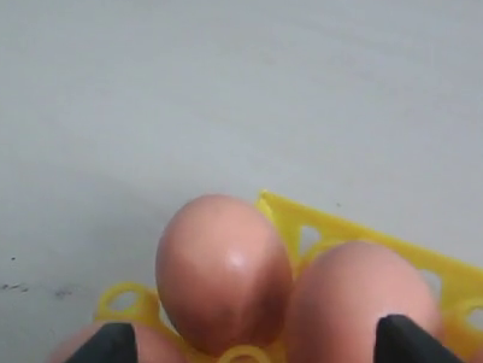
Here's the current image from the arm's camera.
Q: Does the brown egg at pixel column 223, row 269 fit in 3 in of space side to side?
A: yep
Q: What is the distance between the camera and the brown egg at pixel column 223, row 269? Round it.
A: 0.17 m
